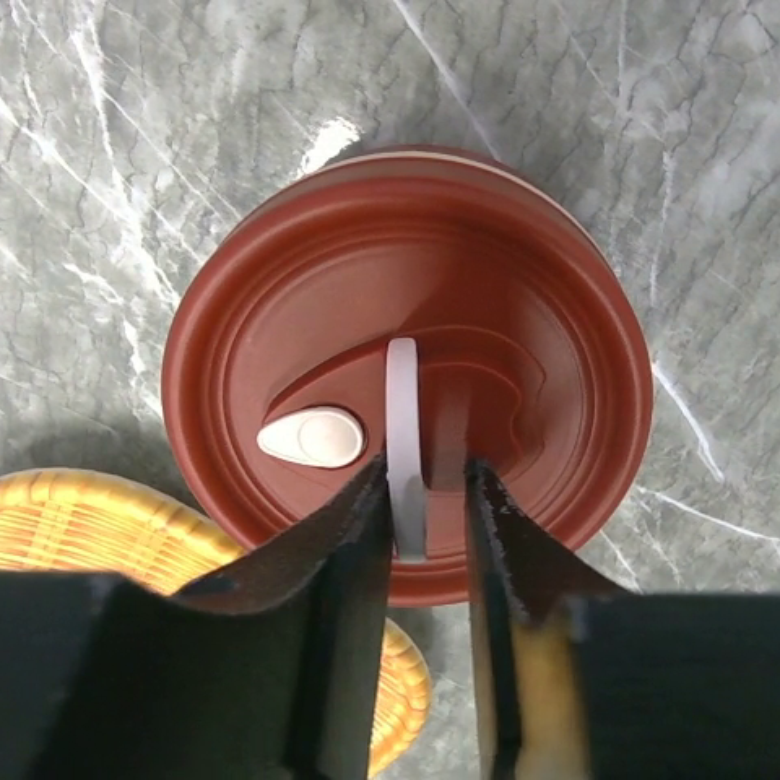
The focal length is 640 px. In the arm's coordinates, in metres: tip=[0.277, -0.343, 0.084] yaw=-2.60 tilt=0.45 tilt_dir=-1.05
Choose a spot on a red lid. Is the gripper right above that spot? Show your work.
Red lid: pixel (428, 244)
Spot straight below the gripper: (430, 469)
Gap right in the image ≈ 0.001 m
Gap up in the image ≈ 0.052 m
Image right, in the arm's axes = (cos(yaw), sin(yaw)) = (cos(-2.60), sin(-2.60)) = (-0.857, -0.516)
Image up, in the arm's axes = (-sin(yaw), cos(yaw)) = (0.516, -0.857)
Move = gap right * image right + gap up * image up = 0.001 * (-0.857, -0.516) + 0.052 * (0.516, -0.857) = (0.026, -0.045) m
New position = tip + move = (0.277, -0.343) + (0.026, -0.045) = (0.303, -0.388) m
Length of the move = sqrt(0.026^2 + (-0.045)^2) = 0.052 m
Lined up (within 0.02 m)? 0.052 >= 0.02, so no
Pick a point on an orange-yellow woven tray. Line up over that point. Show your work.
Orange-yellow woven tray: pixel (44, 519)
Spot straight below the gripper: (430, 469)
Gap right in the image ≈ -0.140 m
Gap up in the image ≈ -0.056 m
Image right, in the arm's axes = (cos(yaw), sin(yaw)) = (cos(-2.60), sin(-2.60)) = (-0.857, -0.516)
Image up, in the arm's axes = (-sin(yaw), cos(yaw)) = (0.516, -0.857)
Move = gap right * image right + gap up * image up = -0.140 * (-0.857, -0.516) + (-0.056) * (0.516, -0.857) = (0.091, 0.120) m
New position = tip + move = (0.277, -0.343) + (0.091, 0.120) = (0.368, -0.223) m
Length of the move = sqrt(0.091^2 + 0.120^2) = 0.151 m
Lined up to begin with (within 0.02 m)? 0.151 >= 0.02, so no
